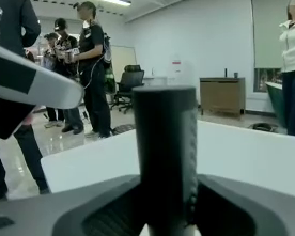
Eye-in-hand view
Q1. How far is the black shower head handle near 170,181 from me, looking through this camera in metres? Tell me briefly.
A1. Around 0.08 metres.

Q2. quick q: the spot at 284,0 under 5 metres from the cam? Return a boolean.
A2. True

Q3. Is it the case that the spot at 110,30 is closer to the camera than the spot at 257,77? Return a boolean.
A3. False

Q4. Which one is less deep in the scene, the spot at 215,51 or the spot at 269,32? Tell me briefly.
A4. Going with the spot at 269,32.

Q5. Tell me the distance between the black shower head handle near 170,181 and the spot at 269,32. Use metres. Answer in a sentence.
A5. That's roughly 3.51 metres.

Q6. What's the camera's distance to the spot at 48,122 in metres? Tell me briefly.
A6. 3.05 metres from the camera.

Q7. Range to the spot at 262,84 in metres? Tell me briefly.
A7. Approximately 2.64 metres.

